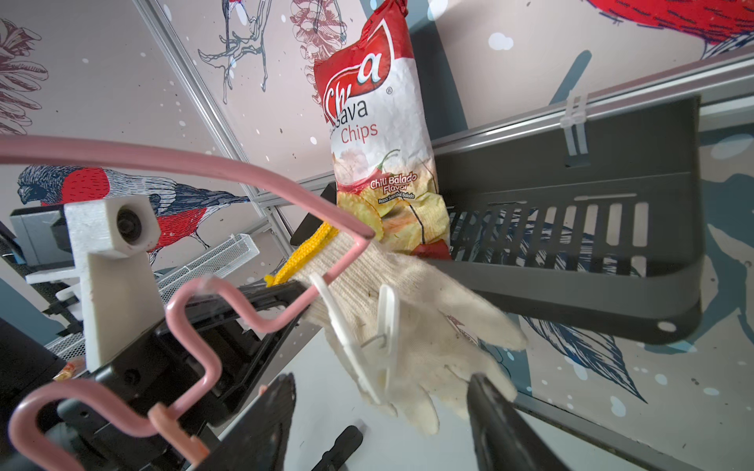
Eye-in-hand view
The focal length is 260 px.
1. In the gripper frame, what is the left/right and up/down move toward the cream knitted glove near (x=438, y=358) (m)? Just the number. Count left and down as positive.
[-0.044, 0.079]
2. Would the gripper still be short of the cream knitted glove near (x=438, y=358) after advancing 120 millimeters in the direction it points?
No.
